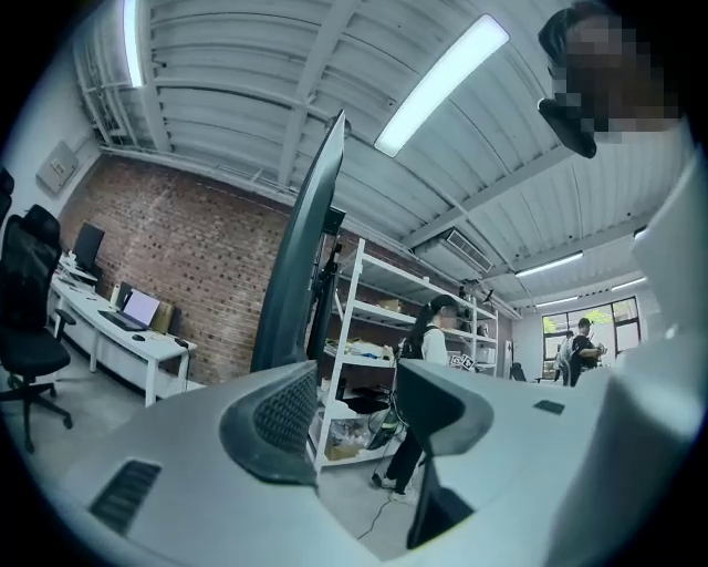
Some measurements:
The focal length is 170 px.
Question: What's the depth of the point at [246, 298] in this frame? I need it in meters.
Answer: 1.477 meters or so.

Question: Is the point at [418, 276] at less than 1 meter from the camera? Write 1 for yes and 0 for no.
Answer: 0

